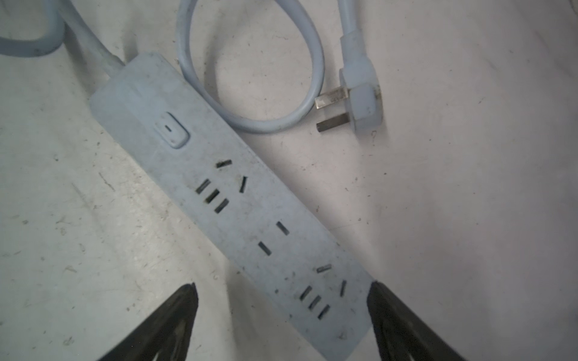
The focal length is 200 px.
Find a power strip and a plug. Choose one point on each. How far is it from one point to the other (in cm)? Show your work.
Power strip: at (153, 113), depth ~ 9.8 cm
Plug: at (358, 92), depth ~ 10.7 cm
Difference across the image ~ 10.4 cm
Depth difference = 10.7 - 9.8 = 0.9 cm
Distance = sqrt(difference across the image**2 + depth difference**2) = sqrt(10.4**2 + 0.9**2) = 10.4 cm
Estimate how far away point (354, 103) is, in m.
0.11
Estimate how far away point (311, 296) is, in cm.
9.9
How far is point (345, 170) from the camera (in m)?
0.14
